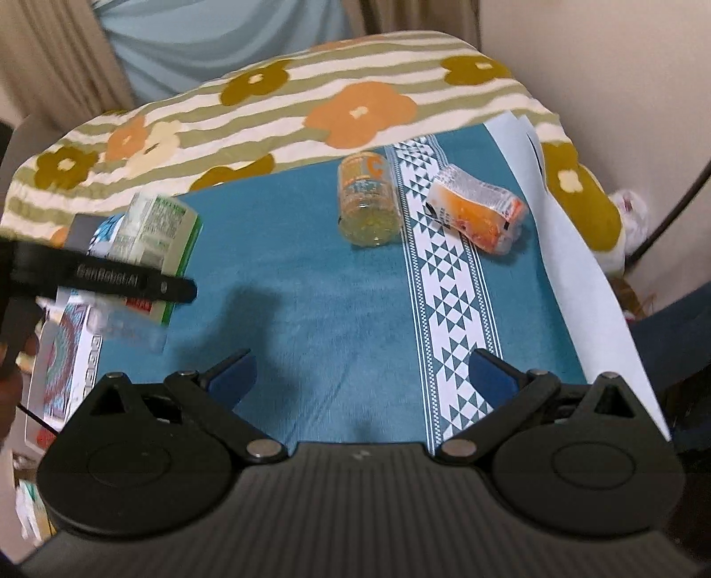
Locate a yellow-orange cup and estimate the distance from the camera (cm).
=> (366, 200), 29 cm
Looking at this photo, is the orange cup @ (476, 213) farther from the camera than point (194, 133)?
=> No
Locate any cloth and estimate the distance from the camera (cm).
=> (310, 289), 32 cm
